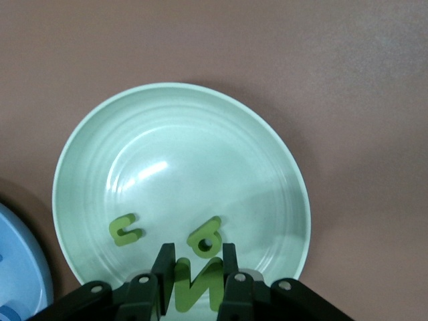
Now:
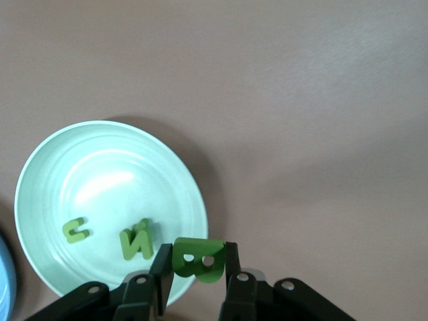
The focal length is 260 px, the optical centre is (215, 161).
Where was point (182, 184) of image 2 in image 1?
[270, 168]
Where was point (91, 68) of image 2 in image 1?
[145, 20]
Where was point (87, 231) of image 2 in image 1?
[140, 231]
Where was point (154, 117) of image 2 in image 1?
[228, 81]
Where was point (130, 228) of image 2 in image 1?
[195, 226]
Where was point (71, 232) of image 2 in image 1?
[119, 232]
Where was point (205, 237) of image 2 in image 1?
[308, 237]
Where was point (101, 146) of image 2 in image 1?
[160, 120]
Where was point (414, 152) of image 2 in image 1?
out of view
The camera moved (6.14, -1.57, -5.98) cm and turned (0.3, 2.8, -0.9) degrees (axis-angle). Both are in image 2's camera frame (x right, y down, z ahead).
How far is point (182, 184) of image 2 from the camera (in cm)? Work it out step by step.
In image 1: (270, 168)
Lens distortion: small
Without the rotation = (270, 168) rotated by (-0.3, -2.8, 0.9) degrees = (257, 170)
Disparity in x = 257 - 182 = 75 px
Pixels from centre = 257 - 215 = 42 px
Depth = (focal length · move right - pixels from centre · move ahead) / disparity = (260 · 6.14 - 42 · (-5.98)) / 75 = (1596.4 - (-251.16)) / 75 = 1847.56 / 75 = 24.6 cm
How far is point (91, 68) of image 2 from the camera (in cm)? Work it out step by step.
In image 1: (145, 20)
Lens distortion: small
Without the rotation = (145, 20) rotated by (-0.3, -2.8, 0.9) degrees = (134, 19)
Disparity in y = 19 - 68 = -49 px
Pixels from centre = 19 - 161 = -142 px
Depth = (focal length · move down - pixels from centre · move ahead) / disparity = (260 · (-1.57) - (-142) · (-5.98)) / (-49) = (-408.2 - 849.16) / (-49) = -1257.36 / (-49) = 25.7 cm
